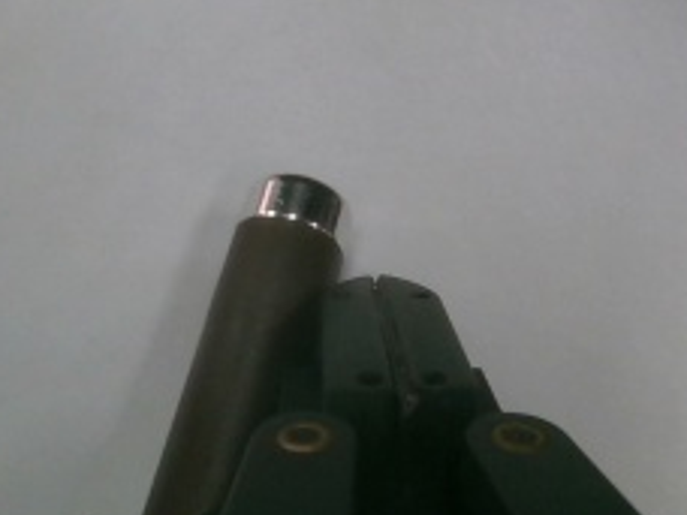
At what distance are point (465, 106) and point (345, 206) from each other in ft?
0.131

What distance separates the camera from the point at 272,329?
0.088m

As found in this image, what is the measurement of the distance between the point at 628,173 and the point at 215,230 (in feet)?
0.304

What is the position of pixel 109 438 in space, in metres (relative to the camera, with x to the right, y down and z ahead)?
(-0.037, 0.029, 0.100)

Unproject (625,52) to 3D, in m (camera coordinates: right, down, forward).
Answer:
(0.069, -0.050, 0.167)

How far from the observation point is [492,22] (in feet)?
0.531

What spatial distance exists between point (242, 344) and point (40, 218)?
0.172 ft

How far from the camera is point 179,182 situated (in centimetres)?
12.3

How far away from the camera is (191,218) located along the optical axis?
0.120m

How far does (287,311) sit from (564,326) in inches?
2.48

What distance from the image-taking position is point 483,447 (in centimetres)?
6.4

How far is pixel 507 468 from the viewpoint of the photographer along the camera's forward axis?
0.061 metres

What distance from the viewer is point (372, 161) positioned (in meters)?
0.135

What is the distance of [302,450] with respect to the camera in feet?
0.206

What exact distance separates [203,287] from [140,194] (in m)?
0.022

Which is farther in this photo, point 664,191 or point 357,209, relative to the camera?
point 664,191

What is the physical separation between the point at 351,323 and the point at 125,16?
9.2 cm

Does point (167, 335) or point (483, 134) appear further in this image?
point (483, 134)

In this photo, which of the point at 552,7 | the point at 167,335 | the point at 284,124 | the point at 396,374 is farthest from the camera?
the point at 552,7

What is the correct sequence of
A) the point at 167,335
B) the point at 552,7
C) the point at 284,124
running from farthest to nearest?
the point at 552,7
the point at 284,124
the point at 167,335

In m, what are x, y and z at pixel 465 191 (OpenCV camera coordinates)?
(0.025, -0.013, 0.137)

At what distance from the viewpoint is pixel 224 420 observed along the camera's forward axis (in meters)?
0.080

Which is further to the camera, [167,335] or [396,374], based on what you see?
[167,335]
